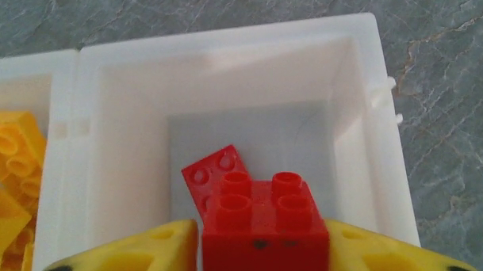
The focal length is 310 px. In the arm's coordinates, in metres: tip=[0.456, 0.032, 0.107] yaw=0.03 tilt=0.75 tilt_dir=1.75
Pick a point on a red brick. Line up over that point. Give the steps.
Red brick: pixel (266, 215)
Where the gripper would land: (258, 234)
Offset right in the image ≈ 0.004 m
Offset up in the image ≈ 0.005 m
Image right, in the arm's axes = (cos(yaw), sin(yaw)) = (cos(0.03), sin(0.03)) = (1.000, 0.030)
Image up, in the arm's axes = (-sin(yaw), cos(yaw)) = (-0.030, 1.000)
Move = offset right * image right + offset up * image up = 0.004 * (1.000, 0.030) + 0.005 * (-0.030, 1.000) = (0.004, 0.005) m
Goal = tip + move = (0.456, 0.032) + (0.004, 0.005) = (0.460, 0.037) m
Distance to move = sqrt(0.004^2 + 0.005^2) = 0.006 m
Lined up to begin with (within 0.02 m)? 0.006 < 0.02, so yes
